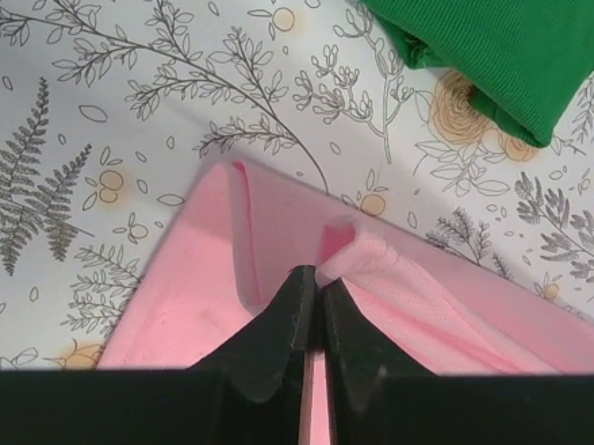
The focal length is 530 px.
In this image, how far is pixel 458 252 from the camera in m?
0.278

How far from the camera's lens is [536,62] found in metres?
0.215

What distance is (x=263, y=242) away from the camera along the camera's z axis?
238mm

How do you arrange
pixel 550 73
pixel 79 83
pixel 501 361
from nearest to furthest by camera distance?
pixel 79 83 < pixel 550 73 < pixel 501 361

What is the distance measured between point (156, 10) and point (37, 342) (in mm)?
145

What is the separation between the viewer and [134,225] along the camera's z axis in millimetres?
222

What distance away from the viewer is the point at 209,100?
8.40 inches

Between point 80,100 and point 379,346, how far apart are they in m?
0.160

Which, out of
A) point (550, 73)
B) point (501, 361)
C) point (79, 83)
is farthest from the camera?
point (501, 361)

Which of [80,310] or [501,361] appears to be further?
[501,361]

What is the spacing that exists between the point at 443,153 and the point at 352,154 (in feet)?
0.157

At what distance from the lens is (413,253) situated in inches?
10.61

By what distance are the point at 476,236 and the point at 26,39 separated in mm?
223

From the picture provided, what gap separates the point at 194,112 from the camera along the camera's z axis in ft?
0.699

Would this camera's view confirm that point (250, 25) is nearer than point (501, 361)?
Yes

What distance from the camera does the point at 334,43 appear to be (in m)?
0.220

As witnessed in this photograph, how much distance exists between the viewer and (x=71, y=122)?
202 mm

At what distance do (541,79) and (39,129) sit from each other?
0.656 feet

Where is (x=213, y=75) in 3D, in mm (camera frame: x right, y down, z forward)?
(-33, -58, 210)

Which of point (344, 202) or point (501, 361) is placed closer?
point (344, 202)

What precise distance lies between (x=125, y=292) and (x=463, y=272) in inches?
6.74

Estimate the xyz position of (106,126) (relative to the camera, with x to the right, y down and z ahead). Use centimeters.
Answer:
(-7.3, -3.7, 20.6)

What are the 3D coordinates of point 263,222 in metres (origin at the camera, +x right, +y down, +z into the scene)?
(-0.015, 0.000, 0.236)
